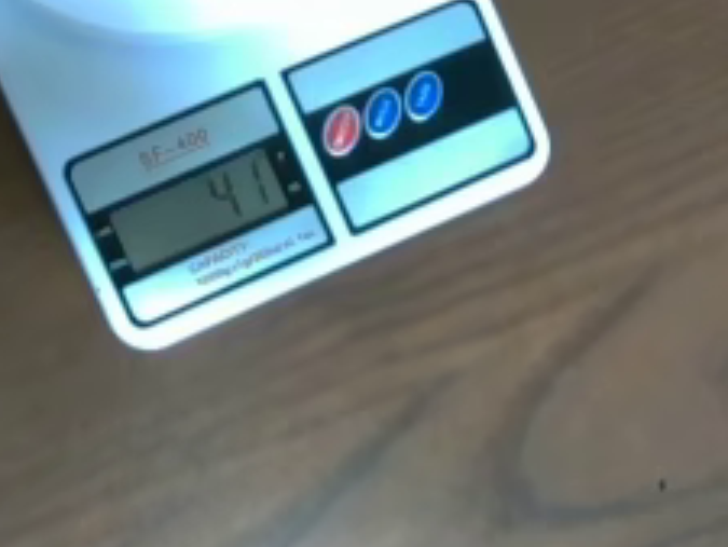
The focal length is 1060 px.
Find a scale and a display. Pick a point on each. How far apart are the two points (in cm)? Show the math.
Scale: pixel (270, 98), depth ≈ 32.4 cm
Display: pixel (228, 195), depth ≈ 32.2 cm
Difference in the image plane ≈ 3.3 cm
Depth difference = 32.4 - 32.2 = 0.2 cm
Total distance = sqrt(difference in the image plane^2 + depth difference^2) = sqrt(3.3^2 + 0.2^2) = 3.3 cm
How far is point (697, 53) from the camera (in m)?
0.364
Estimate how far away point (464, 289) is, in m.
0.346
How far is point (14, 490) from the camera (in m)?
0.325
